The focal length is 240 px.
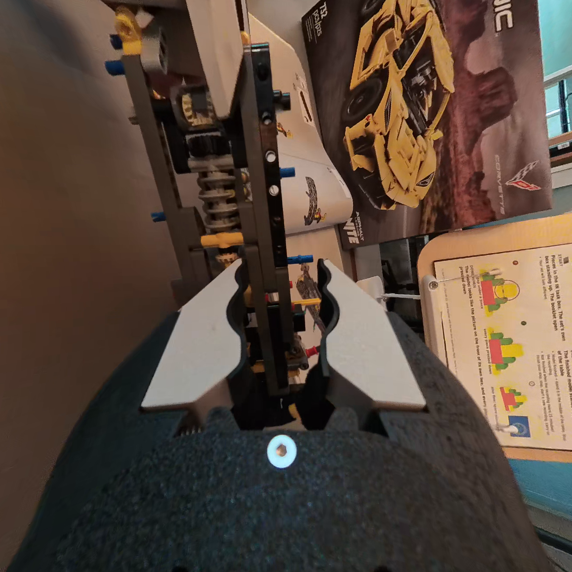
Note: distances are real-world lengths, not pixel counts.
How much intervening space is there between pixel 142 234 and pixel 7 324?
0.090 meters

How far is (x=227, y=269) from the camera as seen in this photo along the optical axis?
0.119 m

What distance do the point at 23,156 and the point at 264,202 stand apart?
0.470 ft

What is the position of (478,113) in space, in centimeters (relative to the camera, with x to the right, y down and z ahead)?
(23.6, -21.2, 29.4)

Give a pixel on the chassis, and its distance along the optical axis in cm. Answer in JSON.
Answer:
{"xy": [266, 185], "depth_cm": 12.0}

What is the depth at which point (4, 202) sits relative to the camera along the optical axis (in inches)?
5.13

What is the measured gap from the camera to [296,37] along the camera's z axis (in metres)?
0.379

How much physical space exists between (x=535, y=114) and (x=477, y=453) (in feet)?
1.295

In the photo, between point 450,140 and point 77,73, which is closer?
point 77,73

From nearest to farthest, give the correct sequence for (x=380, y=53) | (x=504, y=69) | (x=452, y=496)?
1. (x=452, y=496)
2. (x=504, y=69)
3. (x=380, y=53)

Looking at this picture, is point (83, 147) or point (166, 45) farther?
point (83, 147)

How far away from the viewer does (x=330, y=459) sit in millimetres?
48

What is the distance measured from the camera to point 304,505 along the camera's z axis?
0.043 metres

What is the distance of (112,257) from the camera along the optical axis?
0.546 feet

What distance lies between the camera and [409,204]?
359 mm

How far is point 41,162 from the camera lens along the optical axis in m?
0.143

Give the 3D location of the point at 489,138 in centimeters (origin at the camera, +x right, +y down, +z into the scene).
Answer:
(24.9, -18.1, 29.4)

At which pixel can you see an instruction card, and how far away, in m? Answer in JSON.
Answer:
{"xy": [510, 325], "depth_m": 0.346}

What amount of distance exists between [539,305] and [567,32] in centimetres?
427.4
